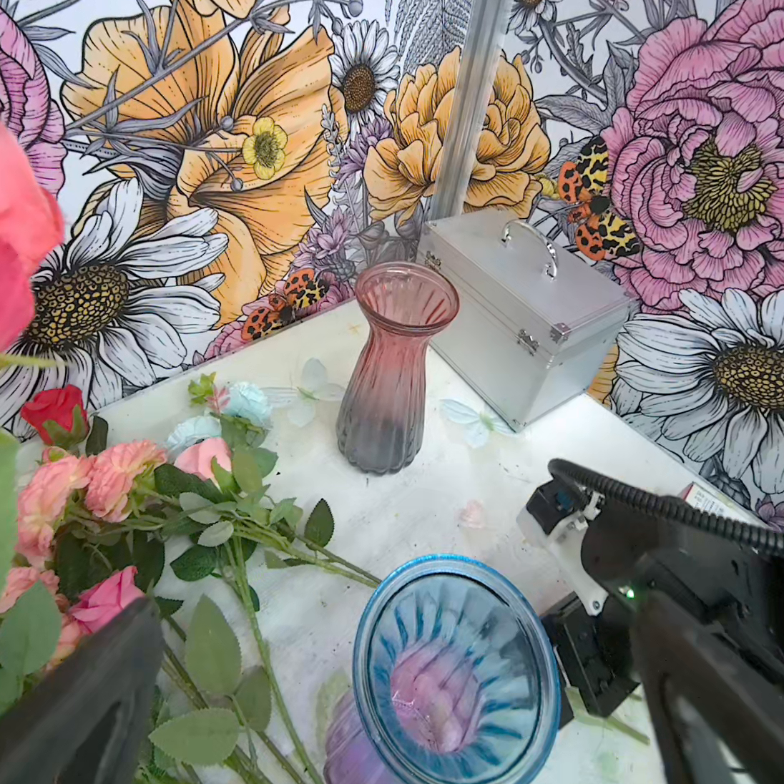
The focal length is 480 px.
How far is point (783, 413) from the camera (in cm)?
60.6
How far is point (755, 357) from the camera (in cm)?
60.6
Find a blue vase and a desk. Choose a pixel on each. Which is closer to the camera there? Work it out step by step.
Blue vase: at (481, 629), depth ≈ 27.0 cm
Desk: at (438, 502), depth ≈ 55.1 cm
Compare the depths: 27.0 < 55.1
Closer: blue vase
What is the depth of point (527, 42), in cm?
66.7
